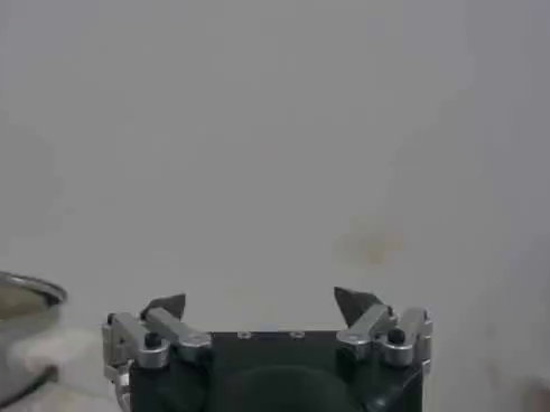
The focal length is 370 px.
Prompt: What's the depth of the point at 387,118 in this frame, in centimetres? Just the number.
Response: 64.2

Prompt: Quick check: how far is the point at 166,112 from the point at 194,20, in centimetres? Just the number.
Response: 17.5

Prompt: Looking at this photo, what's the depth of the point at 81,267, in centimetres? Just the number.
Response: 62.4

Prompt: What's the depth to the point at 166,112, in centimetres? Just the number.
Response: 63.9

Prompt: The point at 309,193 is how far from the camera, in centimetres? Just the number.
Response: 63.0

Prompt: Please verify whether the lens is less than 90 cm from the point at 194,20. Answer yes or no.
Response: Yes.

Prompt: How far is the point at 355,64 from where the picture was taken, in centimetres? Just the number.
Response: 64.9

